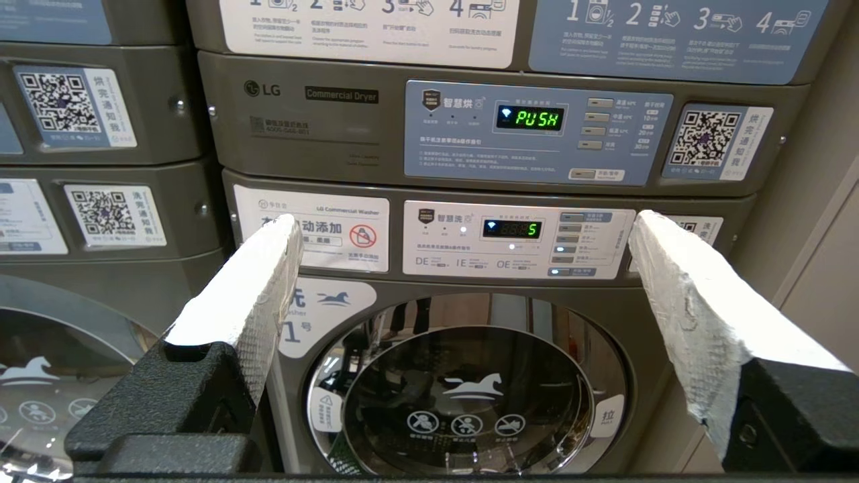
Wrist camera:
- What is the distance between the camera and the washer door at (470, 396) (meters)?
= 0.704
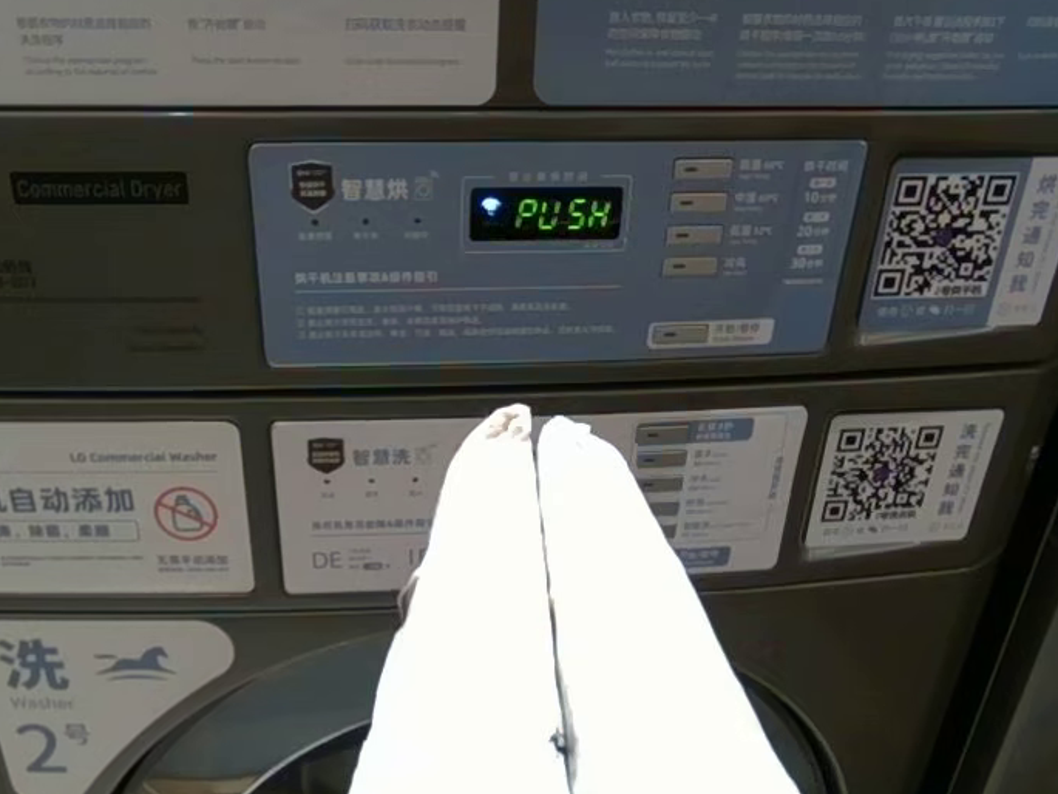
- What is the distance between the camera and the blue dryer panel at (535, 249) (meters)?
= 0.470
